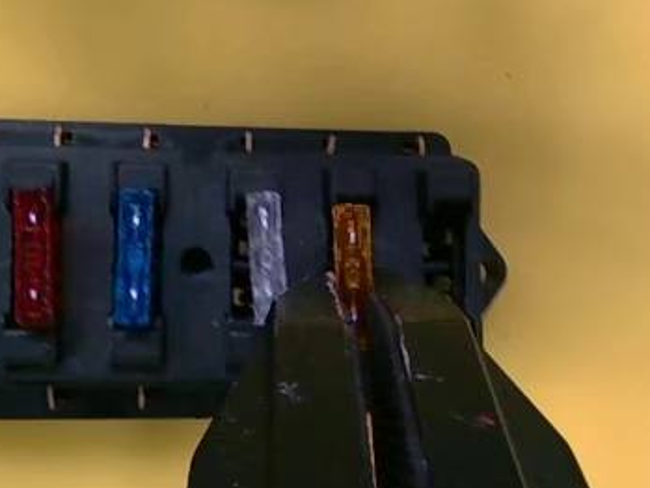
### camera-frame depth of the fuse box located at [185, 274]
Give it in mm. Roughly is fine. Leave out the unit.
110

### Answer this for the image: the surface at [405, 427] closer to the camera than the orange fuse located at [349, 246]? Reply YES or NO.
YES.

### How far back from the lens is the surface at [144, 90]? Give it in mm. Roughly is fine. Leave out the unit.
135

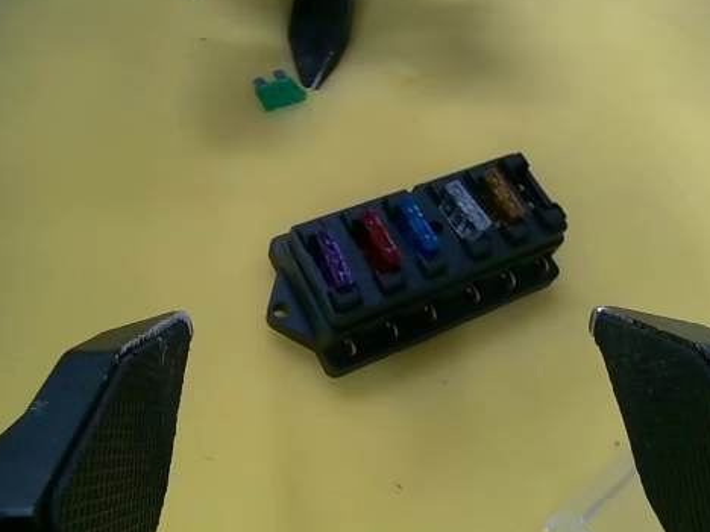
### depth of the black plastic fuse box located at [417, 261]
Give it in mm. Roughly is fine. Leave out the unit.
179

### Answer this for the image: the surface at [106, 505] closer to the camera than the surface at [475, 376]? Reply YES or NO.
YES.

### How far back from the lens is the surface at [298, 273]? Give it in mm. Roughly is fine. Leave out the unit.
181

